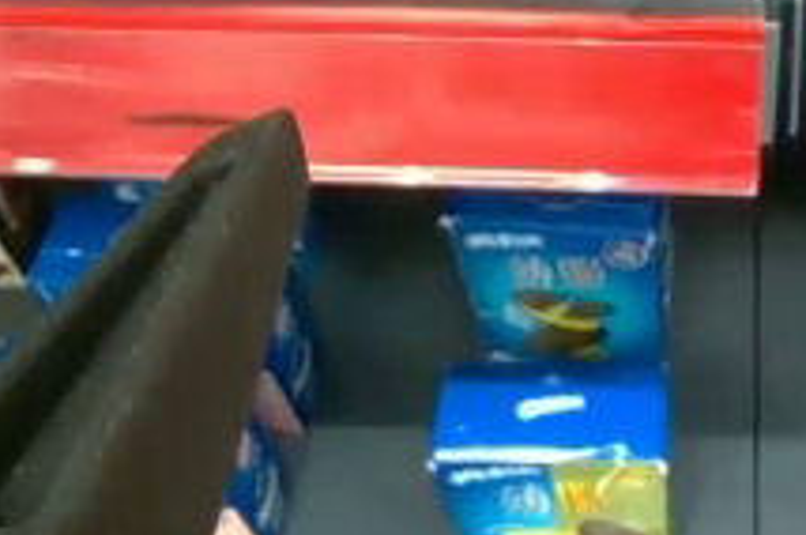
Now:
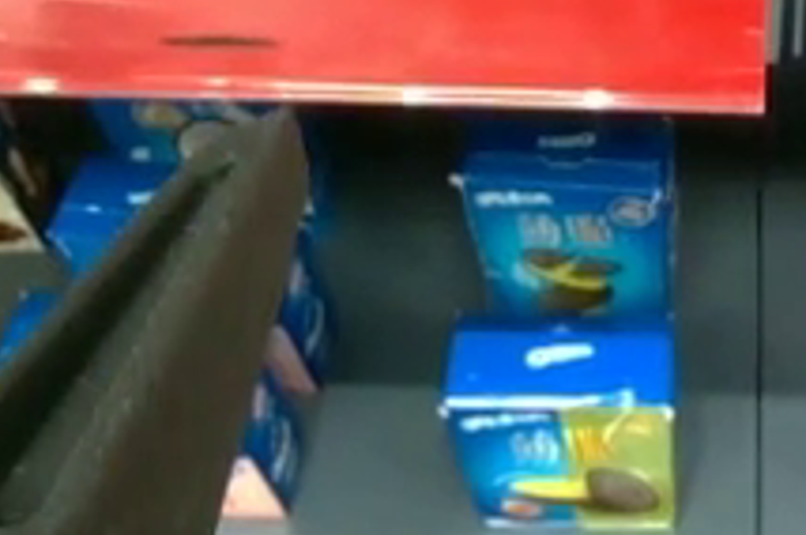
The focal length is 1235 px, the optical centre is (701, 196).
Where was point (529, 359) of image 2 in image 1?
[519, 411]
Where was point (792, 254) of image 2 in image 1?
[790, 293]
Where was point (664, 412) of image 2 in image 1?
[658, 466]
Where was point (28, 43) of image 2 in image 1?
out of view
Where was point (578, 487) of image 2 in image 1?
out of view
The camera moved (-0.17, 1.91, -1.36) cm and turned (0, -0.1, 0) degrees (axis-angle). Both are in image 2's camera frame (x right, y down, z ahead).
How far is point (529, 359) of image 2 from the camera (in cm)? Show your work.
Match in image 1: (519, 411)
Lens distortion: small
Corrected for the turn = (519, 411) rotated by (0, 0.1, 0) degrees = (521, 411)
Shift in y = 411 - 359 = 52 px
Pixels from centre = 411 - 196 = 215 px
Depth = (focal length · move down - pixels from centre · move ahead) / shift = (1235 · 1.91 - 215 · (-1.36)) / 52 = (2358.85 - (-292.4)) / 52 = 2651.25 / 52 = 51.0 cm
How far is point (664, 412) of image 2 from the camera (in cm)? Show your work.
Match in image 1: (658, 466)
Lens distortion: small
Corrected for the turn = (658, 466) rotated by (0, 0.1, 0) degrees = (660, 466)
Shift in y = 466 - 412 = 54 px
Pixels from centre = 466 - 196 = 270 px
Depth = (focal length · move down - pixels from centre · move ahead) / shift = (1235 · 1.91 - 270 · (-1.36)) / 54 = (2358.85 - (-367.2)) / 54 = 2726.05 / 54 = 50.5 cm
